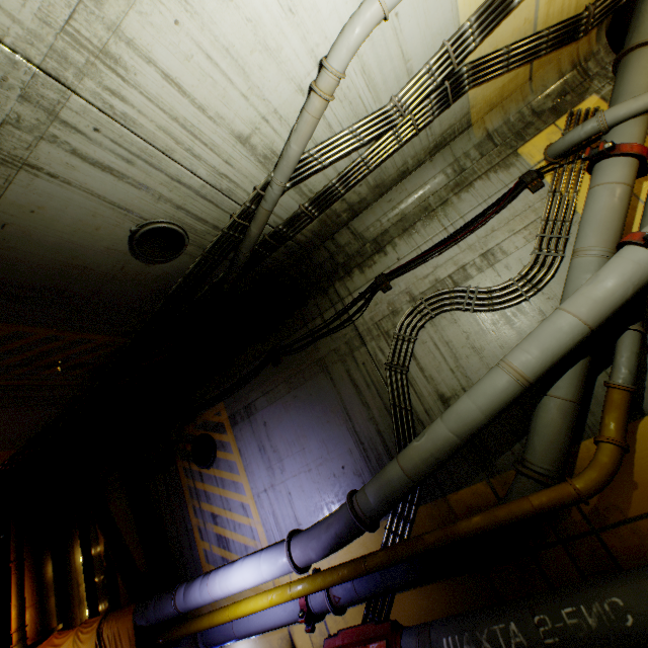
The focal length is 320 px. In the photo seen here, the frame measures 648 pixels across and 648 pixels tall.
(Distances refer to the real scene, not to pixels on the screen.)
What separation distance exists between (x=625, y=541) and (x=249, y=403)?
6748 mm

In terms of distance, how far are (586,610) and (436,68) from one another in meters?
6.76

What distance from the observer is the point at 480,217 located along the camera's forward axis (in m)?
5.79

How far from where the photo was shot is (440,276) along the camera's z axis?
6016 mm

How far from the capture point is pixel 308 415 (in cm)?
687

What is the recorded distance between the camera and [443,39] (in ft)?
13.7

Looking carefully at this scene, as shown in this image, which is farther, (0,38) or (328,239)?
(328,239)

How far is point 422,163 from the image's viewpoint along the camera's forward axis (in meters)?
6.07

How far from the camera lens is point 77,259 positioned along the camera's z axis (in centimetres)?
472

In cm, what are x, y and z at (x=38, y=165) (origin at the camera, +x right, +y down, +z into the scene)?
(-310, -172, 353)

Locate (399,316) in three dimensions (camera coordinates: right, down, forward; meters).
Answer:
(1.46, -0.15, 6.27)

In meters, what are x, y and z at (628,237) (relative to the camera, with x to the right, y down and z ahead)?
(3.68, -1.05, 3.92)

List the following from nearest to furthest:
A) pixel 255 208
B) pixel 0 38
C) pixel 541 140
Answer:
pixel 0 38 < pixel 255 208 < pixel 541 140

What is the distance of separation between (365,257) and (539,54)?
13.4 ft

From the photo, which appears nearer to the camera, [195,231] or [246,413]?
[195,231]

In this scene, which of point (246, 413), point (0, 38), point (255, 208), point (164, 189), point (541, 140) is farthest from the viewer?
point (246, 413)

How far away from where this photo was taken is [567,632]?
3535 millimetres

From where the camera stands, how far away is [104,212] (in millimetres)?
4281

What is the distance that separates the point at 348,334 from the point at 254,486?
4.01 meters

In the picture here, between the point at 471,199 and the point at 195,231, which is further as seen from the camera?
the point at 471,199

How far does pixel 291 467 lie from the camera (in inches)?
270

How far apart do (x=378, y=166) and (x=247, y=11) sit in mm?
3029

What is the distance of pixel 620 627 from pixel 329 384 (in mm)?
4874
